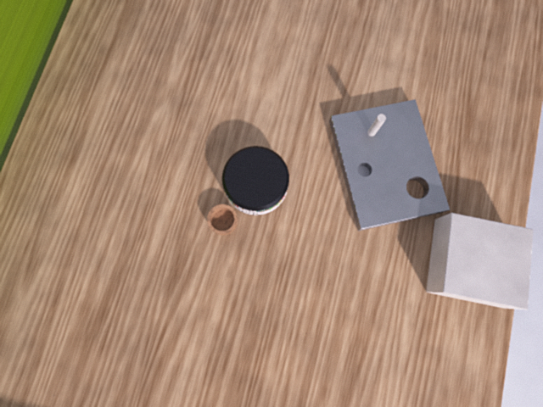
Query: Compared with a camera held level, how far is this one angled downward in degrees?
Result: 78 deg.
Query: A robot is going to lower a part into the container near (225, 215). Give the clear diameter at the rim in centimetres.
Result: 3 cm.
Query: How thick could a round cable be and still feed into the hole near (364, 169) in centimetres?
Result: 2 cm.
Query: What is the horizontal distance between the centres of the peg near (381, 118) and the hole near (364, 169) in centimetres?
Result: 5 cm.
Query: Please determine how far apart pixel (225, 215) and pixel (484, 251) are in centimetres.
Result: 32 cm.
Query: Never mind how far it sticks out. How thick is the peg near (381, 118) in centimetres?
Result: 1 cm.
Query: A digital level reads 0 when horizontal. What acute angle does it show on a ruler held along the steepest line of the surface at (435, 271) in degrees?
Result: 90 deg.
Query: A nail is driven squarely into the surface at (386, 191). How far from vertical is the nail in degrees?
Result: 0 deg.
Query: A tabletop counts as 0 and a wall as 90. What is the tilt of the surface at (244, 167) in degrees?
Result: 0 deg.
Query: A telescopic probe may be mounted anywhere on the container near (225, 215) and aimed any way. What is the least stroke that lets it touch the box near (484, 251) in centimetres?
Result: 25 cm.
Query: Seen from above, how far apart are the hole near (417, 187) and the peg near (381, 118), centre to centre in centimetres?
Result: 9 cm.
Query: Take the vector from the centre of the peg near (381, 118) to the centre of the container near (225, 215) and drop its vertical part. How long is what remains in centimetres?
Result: 23 cm.
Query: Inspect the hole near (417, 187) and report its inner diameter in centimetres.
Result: 3 cm.
